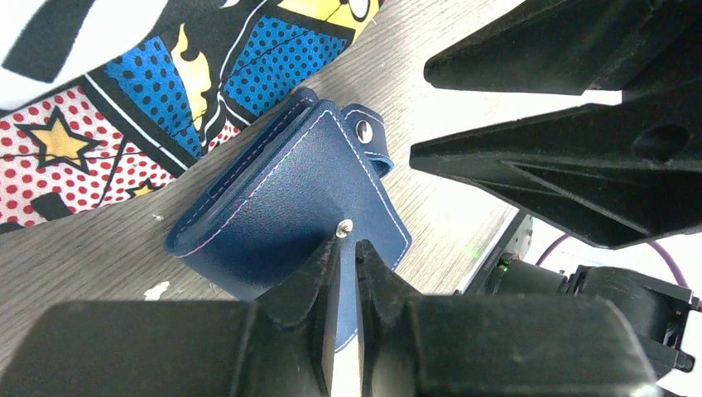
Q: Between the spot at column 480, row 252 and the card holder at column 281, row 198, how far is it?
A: around 27.0 cm
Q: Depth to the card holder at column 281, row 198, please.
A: around 12.1 cm
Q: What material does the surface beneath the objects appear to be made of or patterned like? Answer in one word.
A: Wood
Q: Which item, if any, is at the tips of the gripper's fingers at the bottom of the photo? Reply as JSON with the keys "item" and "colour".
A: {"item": "wallet", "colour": "blue"}
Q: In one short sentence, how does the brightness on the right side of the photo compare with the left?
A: The right side is brighter, with parts of it washed out to white.
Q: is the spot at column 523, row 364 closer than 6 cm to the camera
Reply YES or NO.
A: YES
